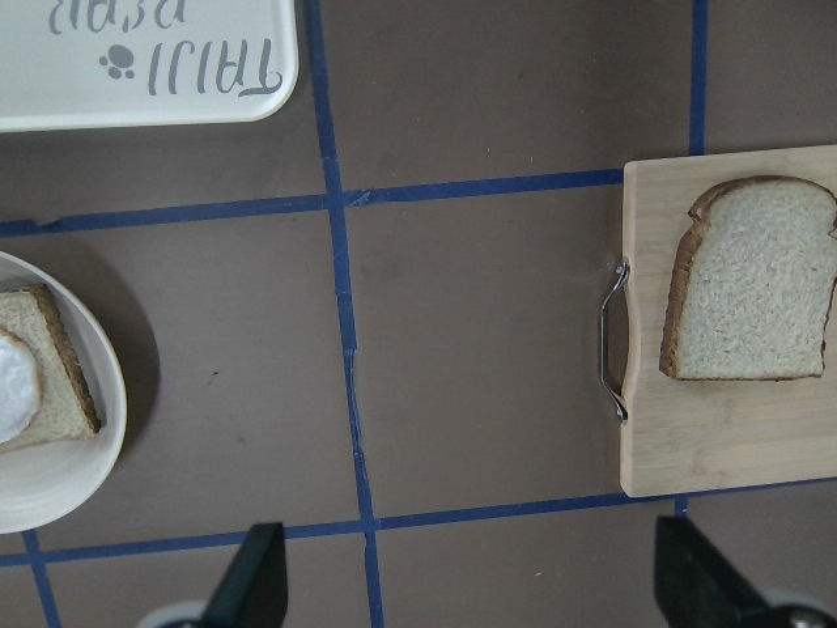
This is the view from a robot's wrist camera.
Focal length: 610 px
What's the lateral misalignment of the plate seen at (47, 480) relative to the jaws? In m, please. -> Around 0.271m left.
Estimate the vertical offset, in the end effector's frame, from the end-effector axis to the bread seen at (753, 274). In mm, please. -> It's 58mm up.
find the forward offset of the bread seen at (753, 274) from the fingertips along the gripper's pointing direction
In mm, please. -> 239mm ahead.
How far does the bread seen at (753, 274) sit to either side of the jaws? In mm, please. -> Just about 201mm right.
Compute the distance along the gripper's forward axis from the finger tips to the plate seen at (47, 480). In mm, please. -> It's 249mm.
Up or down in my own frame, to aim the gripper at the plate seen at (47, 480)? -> It's down in the gripper's frame.
